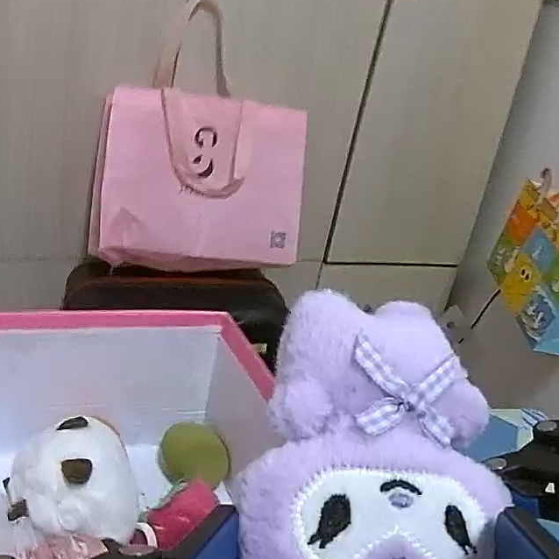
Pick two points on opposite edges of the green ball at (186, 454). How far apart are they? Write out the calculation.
Physical size ≈ 4.9 cm
Opposite edges: (158, 452), (230, 457)
Size in pixels = √((230 - 158)² + (457 - 452)²) = 72 px
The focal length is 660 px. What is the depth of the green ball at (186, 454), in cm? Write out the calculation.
Distance = focal length × physical size / size in pixels = 660 × 4.9 / 72 = 44.9 cm
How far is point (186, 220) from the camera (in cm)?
92.4
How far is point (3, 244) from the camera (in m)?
0.928
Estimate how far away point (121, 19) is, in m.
0.830
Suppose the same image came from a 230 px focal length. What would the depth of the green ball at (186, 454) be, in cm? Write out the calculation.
Distance = focal length × physical size / size in pixels = 230 × 4.9 / 72 = 15.7 cm
